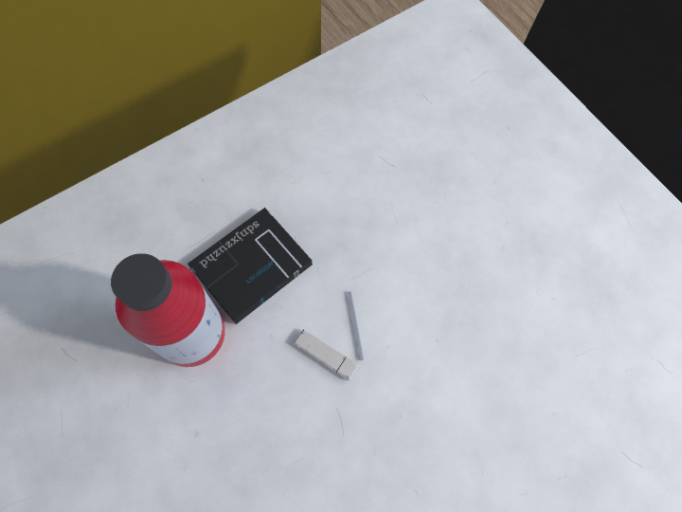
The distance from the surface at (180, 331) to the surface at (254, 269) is 11 cm.
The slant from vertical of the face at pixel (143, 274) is 90°.
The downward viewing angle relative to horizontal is 69°.
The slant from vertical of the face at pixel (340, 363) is 90°.
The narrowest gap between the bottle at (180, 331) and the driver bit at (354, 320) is 10 cm.
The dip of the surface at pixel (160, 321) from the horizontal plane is 63°.
